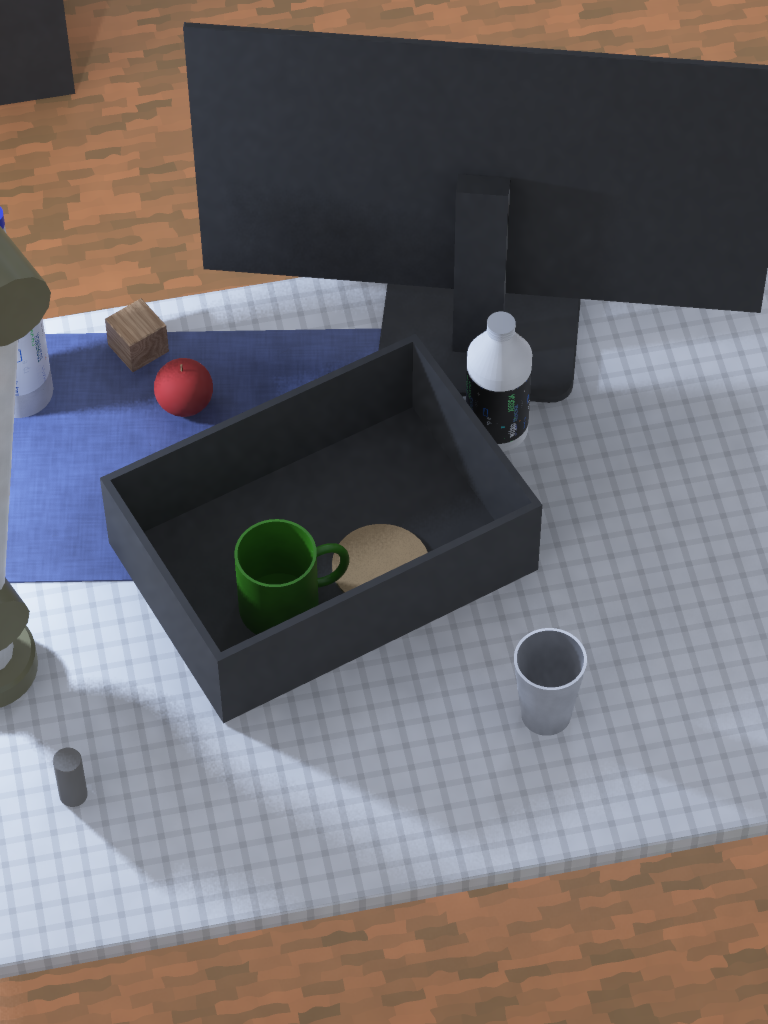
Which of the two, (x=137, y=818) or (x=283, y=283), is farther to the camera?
(x=283, y=283)

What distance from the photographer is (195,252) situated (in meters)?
4.605

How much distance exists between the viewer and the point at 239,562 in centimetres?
311.3

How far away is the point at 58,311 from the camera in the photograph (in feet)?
14.897

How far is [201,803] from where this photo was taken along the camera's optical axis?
9.969 feet

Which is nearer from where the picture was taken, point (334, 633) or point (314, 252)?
point (334, 633)

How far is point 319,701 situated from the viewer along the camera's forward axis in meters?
3.107

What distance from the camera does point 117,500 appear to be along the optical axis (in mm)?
3104

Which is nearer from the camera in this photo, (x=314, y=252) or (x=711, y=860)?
(x=314, y=252)

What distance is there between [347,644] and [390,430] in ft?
0.996

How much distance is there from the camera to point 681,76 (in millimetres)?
2992

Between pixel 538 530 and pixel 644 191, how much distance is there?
14.62 inches

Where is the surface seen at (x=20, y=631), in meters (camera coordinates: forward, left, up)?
(3.034, 0.367, -0.121)

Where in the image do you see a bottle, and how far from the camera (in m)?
(500, 380), 3.183 m

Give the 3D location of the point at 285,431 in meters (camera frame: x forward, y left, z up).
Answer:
(3.222, 0.106, 0.086)

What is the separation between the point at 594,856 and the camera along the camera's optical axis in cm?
300.5

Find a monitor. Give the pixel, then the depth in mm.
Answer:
[481,180], 3140 mm

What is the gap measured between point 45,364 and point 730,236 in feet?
2.476

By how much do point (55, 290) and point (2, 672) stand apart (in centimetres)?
156.3
